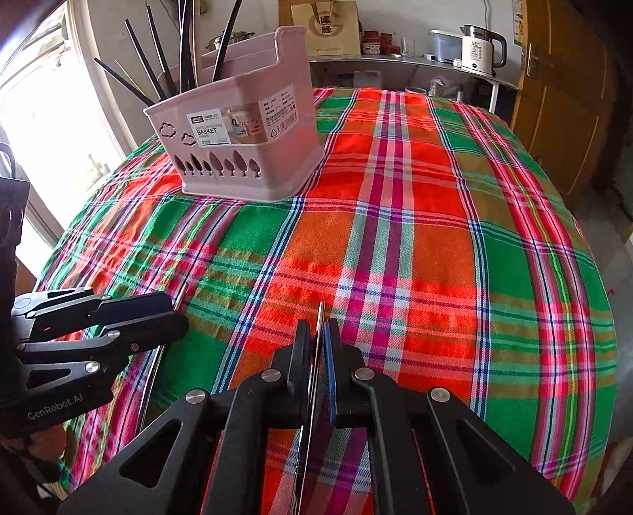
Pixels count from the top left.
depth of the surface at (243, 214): 7.6in
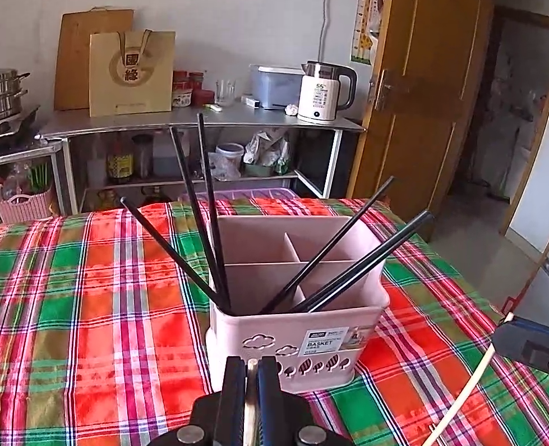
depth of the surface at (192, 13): 50.7in
